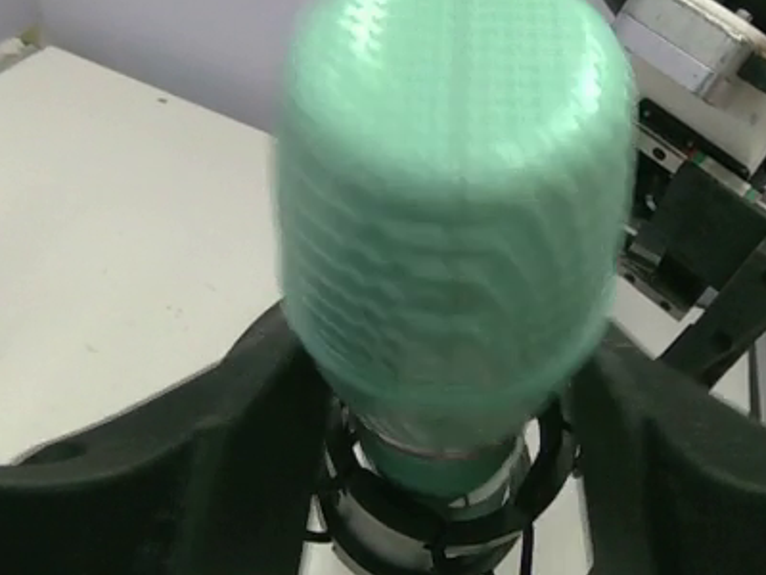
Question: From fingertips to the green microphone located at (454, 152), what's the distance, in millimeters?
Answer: about 81 mm

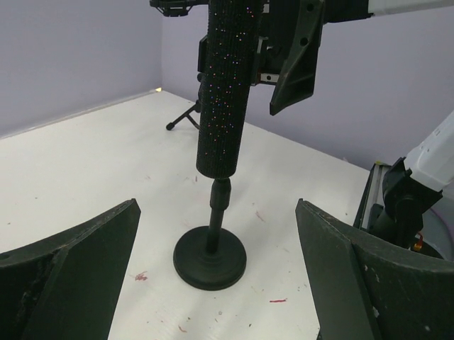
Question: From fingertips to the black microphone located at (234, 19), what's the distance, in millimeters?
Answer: about 136 mm

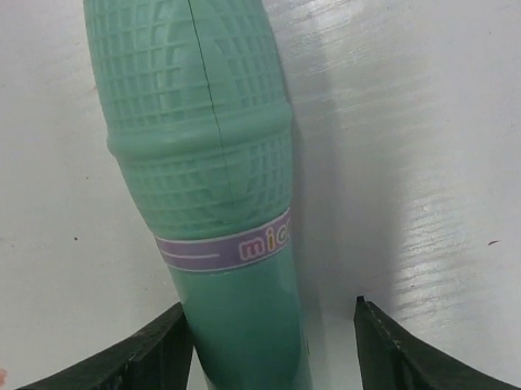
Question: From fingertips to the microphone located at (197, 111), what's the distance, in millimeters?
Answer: about 76 mm

